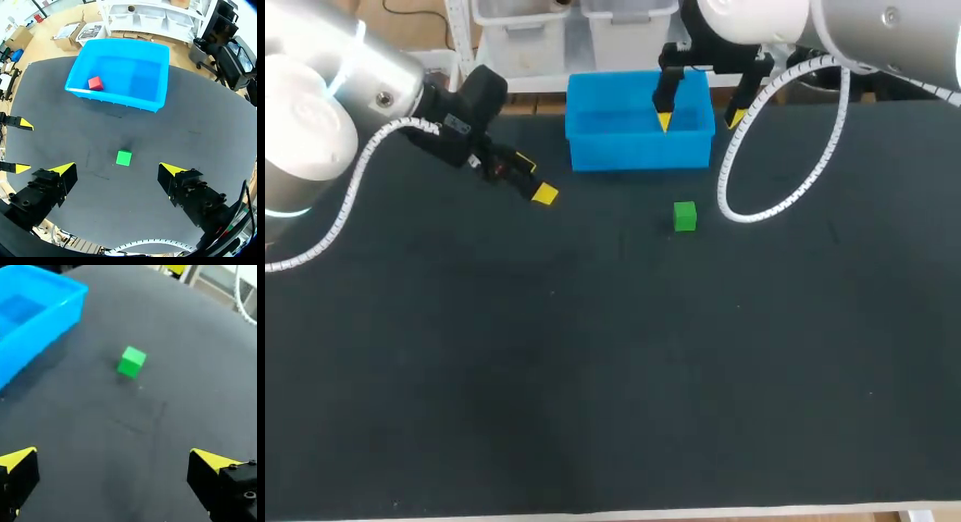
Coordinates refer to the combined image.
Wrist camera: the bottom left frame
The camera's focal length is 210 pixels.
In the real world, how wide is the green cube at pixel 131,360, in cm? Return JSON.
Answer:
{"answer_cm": 3.3}
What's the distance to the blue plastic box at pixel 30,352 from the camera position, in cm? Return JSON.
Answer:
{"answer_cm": 26.5}
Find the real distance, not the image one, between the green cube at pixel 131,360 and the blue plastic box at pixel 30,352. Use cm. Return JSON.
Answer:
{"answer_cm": 13.9}
